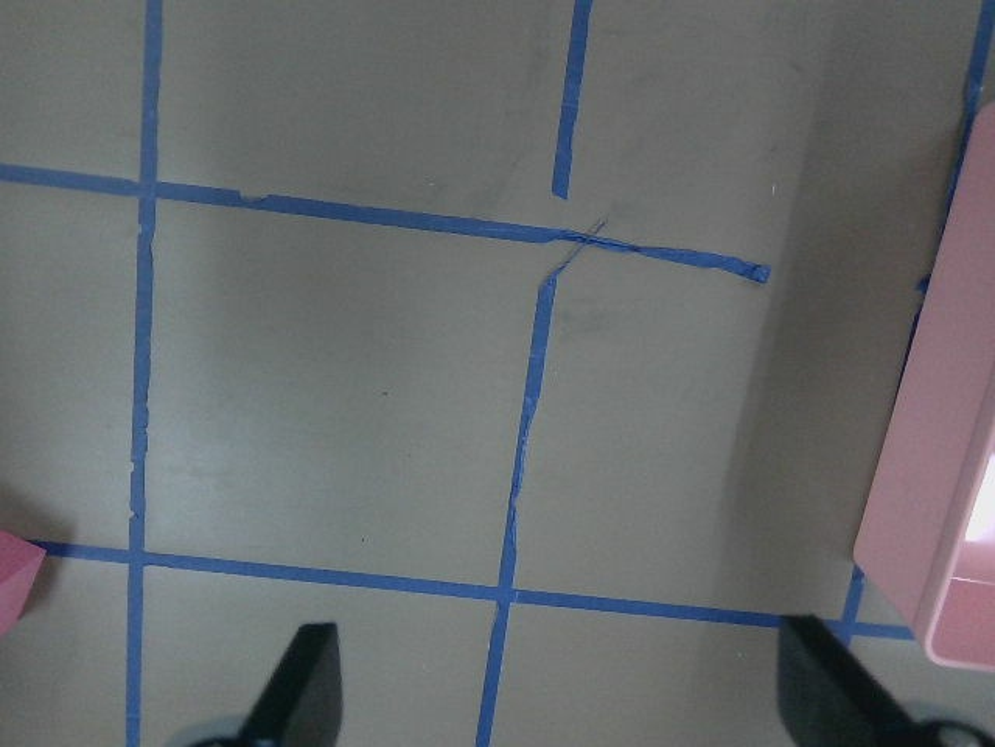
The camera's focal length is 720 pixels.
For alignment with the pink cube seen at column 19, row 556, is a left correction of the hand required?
Yes.
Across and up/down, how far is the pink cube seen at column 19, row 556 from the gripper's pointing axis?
Left 31.4 cm, down 8.4 cm.
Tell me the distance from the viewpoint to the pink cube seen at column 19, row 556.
44.7 cm.
